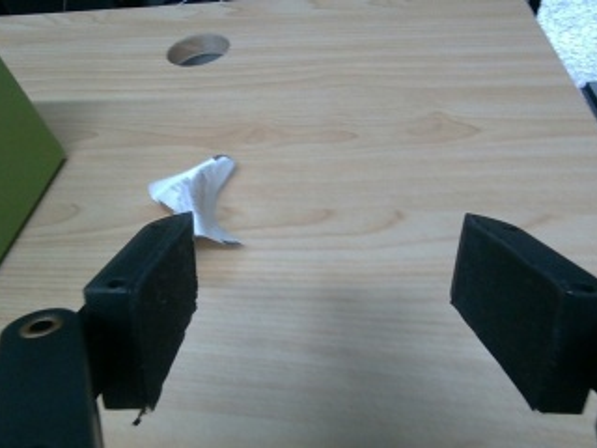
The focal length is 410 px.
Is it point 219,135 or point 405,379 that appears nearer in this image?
point 405,379

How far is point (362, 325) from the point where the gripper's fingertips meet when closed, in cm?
6.2

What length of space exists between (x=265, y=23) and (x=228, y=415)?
0.979ft

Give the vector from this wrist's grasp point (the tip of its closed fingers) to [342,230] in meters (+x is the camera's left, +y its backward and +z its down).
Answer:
(-0.015, -0.078, -0.003)

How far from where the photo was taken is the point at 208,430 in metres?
0.140

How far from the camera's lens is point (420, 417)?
5.43 inches

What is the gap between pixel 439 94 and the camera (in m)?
0.249

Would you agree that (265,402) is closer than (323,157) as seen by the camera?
Yes

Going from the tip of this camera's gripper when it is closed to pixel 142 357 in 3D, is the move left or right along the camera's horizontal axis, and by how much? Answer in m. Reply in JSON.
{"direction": "left", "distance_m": 0.032}

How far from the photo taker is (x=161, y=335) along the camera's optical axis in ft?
0.255

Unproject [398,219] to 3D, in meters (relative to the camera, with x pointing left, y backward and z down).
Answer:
(-0.047, -0.191, -0.002)

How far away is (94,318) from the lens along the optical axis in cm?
6.8

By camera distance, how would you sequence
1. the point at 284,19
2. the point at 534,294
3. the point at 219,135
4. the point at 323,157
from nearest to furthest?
the point at 534,294, the point at 323,157, the point at 219,135, the point at 284,19

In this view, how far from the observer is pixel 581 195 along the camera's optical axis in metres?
0.193

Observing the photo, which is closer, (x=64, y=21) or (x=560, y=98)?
(x=560, y=98)

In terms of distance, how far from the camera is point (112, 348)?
0.227 ft

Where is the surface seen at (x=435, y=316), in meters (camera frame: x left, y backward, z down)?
(-0.054, -0.160, 0.036)

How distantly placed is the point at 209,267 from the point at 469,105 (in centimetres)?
17.6

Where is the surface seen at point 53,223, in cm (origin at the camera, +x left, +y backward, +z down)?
(12.9, -20.8, 0.0)

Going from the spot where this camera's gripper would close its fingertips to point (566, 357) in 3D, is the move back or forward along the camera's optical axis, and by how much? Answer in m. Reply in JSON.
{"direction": "back", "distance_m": 0.041}

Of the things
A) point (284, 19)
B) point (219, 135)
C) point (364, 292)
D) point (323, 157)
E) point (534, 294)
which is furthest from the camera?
point (284, 19)

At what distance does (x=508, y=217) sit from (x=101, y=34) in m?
0.351

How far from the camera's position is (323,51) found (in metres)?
0.293

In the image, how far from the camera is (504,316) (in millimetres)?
84

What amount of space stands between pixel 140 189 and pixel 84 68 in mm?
161

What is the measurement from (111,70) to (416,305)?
11.06 inches

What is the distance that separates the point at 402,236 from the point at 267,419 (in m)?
0.096
